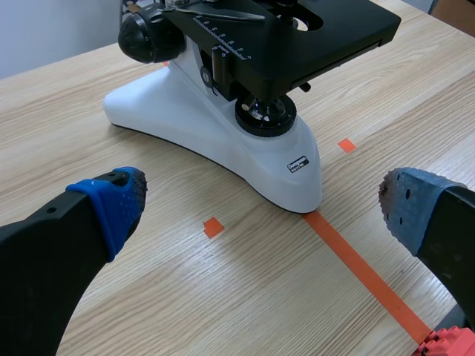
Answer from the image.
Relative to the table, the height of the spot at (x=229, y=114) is 75 millimetres.
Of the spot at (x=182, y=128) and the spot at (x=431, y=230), the spot at (x=182, y=128) is lower.
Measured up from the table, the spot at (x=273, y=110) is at 89 millimetres.
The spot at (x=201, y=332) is 0 millimetres above the table.
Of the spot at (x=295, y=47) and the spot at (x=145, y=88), the spot at (x=295, y=47) is higher.
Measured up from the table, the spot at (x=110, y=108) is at 34 millimetres.
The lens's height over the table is 291 millimetres.
